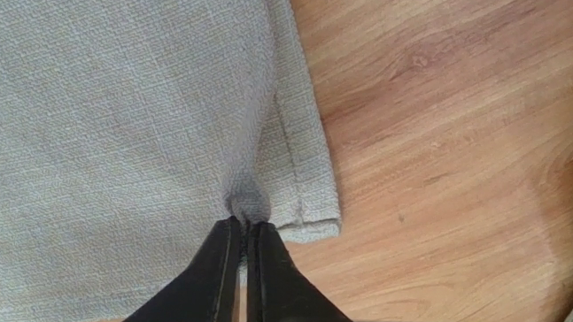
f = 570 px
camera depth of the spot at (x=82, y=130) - 164 mm
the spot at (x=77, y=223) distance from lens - 184 mm
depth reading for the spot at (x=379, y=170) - 171 mm
